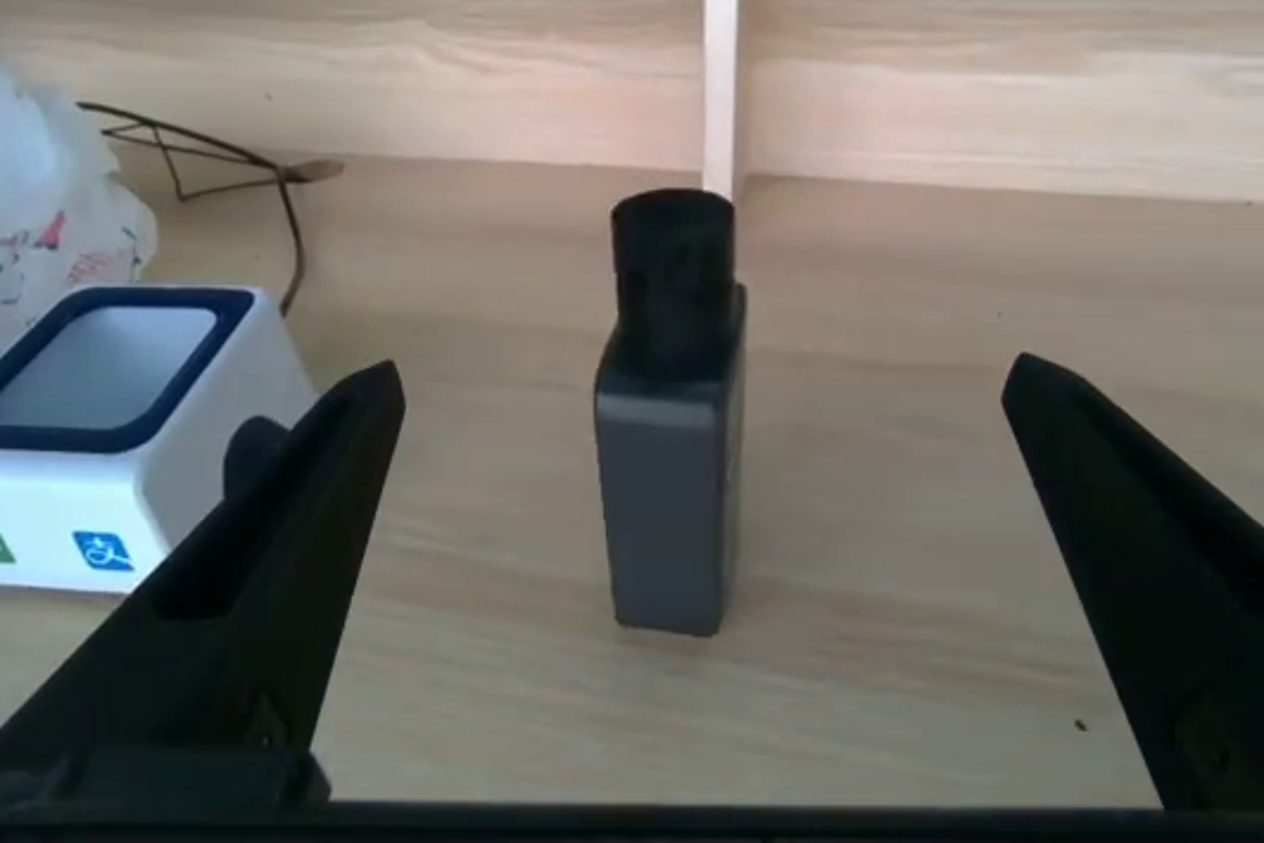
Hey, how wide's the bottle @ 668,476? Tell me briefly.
About 3.8 cm.
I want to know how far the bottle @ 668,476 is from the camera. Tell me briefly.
21.2 cm or so.
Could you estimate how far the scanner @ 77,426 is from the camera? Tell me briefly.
Roughly 26.5 cm from the viewpoint.
